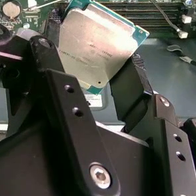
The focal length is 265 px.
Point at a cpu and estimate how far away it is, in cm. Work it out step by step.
Location: (96, 45)
Edges: (60, 26), (123, 64)
Apparent size = sqrt((123 - 60)**2 + (64 - 26)**2) = 74 px
True size ~ 4.2 cm
Distance = focal length * true size / apparent size = 265 * 4.2 / 74 = 15.0 cm
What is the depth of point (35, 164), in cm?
6.7
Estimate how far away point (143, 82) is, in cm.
13.4
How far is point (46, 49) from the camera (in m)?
0.12
